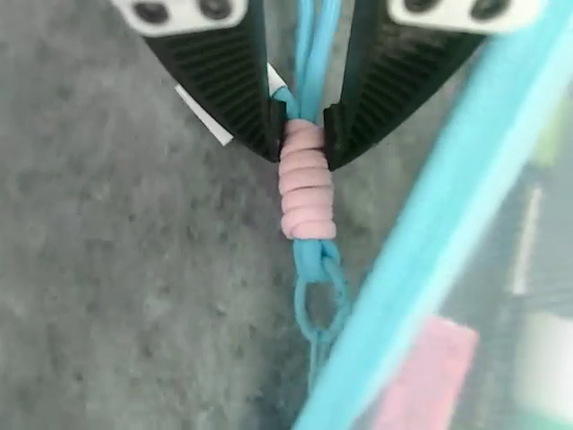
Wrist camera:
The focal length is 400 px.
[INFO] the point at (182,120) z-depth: 14.3 cm.
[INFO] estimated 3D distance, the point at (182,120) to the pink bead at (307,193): 5.6 cm.
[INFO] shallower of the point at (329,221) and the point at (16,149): The point at (329,221).
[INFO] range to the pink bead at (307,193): 11.9 cm.
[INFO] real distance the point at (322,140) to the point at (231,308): 5.9 cm.
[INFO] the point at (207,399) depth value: 12.0 cm.
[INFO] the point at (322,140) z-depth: 12.2 cm.
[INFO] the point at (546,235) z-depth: 12.5 cm.
